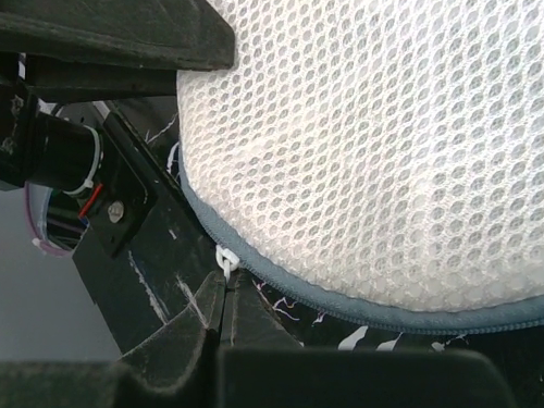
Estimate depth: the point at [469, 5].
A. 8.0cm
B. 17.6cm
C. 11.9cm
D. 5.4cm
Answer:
C.
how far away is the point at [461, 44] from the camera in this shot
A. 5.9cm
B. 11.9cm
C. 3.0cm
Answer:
B.
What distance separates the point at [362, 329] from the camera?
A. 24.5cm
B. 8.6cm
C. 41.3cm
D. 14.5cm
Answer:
A.
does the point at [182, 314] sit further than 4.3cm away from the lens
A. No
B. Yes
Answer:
B.
